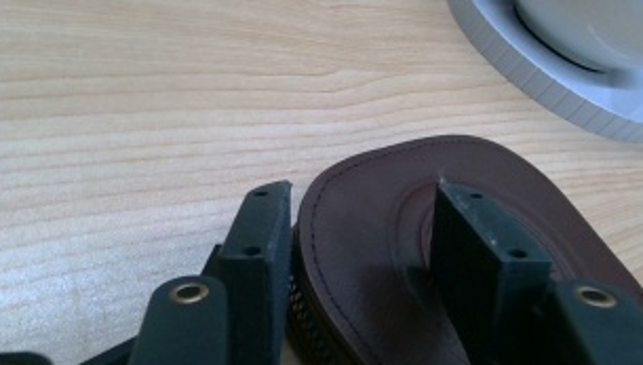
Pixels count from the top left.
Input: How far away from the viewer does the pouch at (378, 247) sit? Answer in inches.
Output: About 4.4 in.
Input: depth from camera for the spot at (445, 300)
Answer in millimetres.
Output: Somewhere near 96 mm.
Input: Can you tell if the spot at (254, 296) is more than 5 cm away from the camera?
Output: yes
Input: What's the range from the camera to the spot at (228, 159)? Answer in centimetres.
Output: The camera is 14.8 cm from the spot at (228, 159).
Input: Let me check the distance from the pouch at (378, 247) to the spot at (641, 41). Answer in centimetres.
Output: Best guess: 21.8 cm.
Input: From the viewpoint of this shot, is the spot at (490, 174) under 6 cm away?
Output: no
